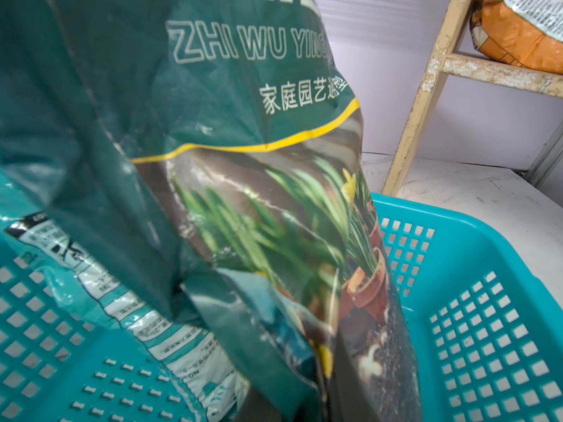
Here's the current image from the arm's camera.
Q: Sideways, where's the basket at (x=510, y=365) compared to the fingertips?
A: right 142 millimeters
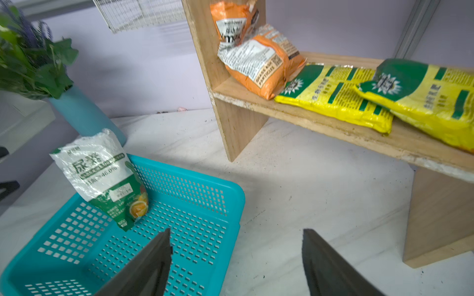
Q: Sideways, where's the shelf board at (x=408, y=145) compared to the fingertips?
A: right 179 millimeters
